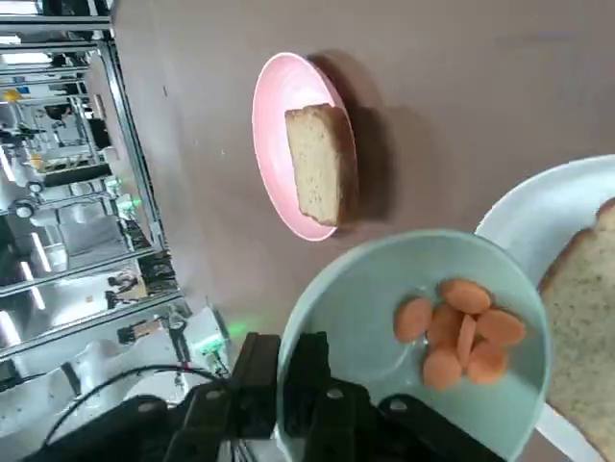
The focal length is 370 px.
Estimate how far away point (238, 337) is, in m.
1.021
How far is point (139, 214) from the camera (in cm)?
270.0
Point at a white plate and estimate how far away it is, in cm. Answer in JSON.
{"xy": [534, 220], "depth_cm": 21.6}
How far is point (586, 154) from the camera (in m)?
0.191
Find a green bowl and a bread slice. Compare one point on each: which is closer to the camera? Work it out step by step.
Green bowl: at (351, 300), depth ≈ 17.1 cm
Bread slice: at (319, 132), depth ≈ 31.0 cm
Depths: 17.1 < 31.0
Closer to the camera: green bowl
